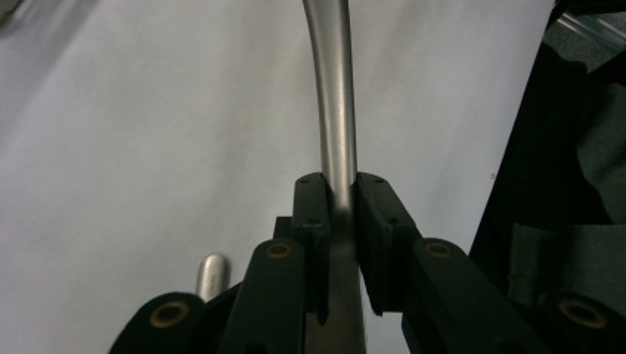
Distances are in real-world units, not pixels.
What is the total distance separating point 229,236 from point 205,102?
6.6cm

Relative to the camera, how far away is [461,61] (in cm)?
18.6

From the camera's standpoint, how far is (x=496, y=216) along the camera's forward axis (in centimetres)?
25.6

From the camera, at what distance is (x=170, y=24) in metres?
0.157

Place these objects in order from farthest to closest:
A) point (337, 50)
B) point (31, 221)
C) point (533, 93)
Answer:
point (533, 93), point (31, 221), point (337, 50)

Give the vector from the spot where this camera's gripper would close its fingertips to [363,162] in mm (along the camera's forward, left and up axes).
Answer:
(53, -17, 15)

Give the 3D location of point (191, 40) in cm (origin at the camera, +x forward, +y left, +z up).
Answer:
(15.8, 6.0, 6.8)

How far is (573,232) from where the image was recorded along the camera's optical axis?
215 millimetres

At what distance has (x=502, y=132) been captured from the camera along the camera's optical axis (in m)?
0.186

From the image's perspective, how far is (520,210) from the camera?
0.840ft

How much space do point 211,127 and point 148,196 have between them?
4.3cm

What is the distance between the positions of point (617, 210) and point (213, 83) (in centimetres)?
28.9

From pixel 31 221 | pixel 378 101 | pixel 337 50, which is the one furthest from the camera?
pixel 378 101

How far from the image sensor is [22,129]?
0.139 metres

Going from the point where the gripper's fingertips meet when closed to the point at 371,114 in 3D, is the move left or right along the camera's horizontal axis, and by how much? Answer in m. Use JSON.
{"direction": "right", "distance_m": 0.021}

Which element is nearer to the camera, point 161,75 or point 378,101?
point 161,75

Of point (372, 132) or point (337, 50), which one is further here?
point (372, 132)

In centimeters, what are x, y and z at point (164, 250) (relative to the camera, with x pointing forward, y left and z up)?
(14.3, 6.7, -3.3)

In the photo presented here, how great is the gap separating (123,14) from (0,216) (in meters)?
0.105

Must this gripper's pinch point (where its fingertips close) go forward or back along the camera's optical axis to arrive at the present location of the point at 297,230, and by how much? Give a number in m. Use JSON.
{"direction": "back", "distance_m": 0.043}

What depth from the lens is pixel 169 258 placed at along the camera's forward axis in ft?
0.470

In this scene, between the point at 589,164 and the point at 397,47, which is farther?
the point at 589,164

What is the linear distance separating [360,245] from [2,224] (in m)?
0.149

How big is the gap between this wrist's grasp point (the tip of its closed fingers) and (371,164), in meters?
0.059

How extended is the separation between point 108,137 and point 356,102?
121 millimetres

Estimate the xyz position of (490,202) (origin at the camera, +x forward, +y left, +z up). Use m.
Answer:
(0.258, -0.144, -0.021)

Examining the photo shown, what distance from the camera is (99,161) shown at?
14.3 cm
